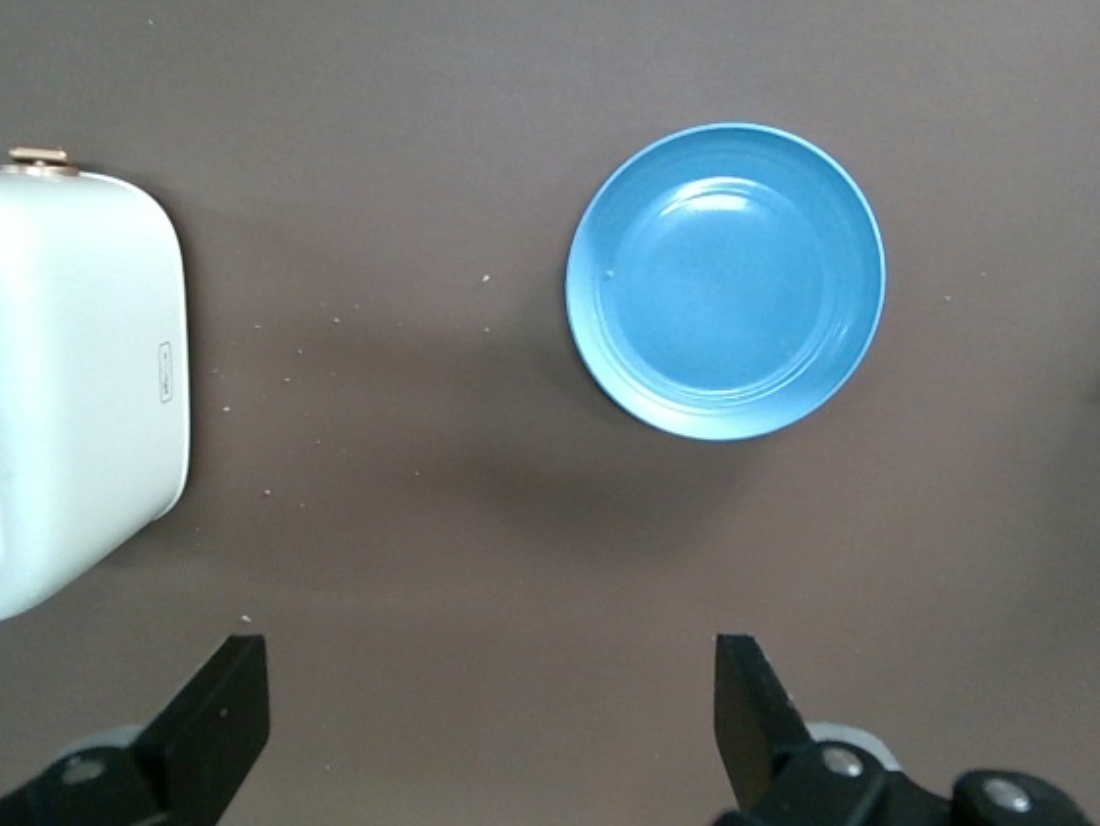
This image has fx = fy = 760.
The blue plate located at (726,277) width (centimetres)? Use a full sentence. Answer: The width across the blue plate located at (726,277) works out to 19.8 cm.
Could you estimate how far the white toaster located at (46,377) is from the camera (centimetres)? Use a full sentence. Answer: Measured from the camera, the white toaster located at (46,377) is 35.7 cm away.
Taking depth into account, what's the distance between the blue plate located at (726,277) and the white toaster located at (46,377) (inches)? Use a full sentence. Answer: As the crow flies, the blue plate located at (726,277) to the white toaster located at (46,377) is 15.0 in.
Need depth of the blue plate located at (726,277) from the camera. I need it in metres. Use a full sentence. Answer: The blue plate located at (726,277) is at a depth of 0.488 m.
